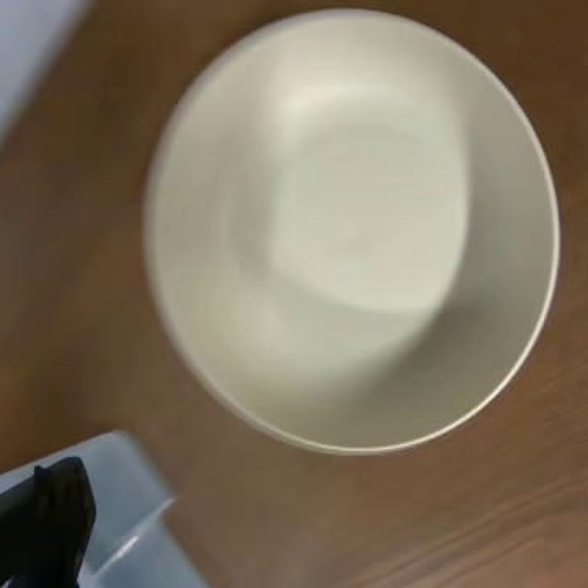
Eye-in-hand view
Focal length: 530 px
How far past the fingertips, in the pointing direction, is the bowl @ 355,227?

about 0.202 meters

How far should the hand move laterally to line up with the bowl @ 355,227?

right 0.012 meters

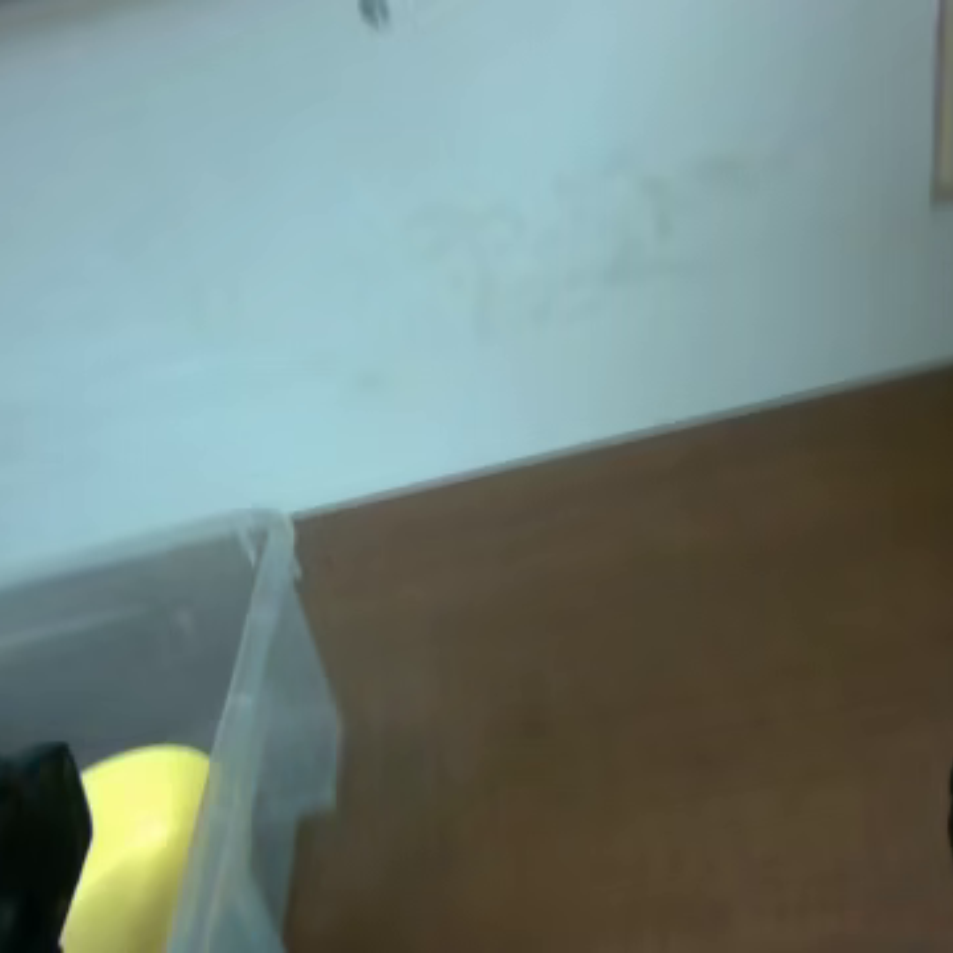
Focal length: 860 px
How far past the fingertips, in the pointing direction, is the yellow bowl @ 144,784?

about 0.233 meters

How far should the hand move laterally to line up with the yellow bowl @ 144,784?

left 0.168 meters

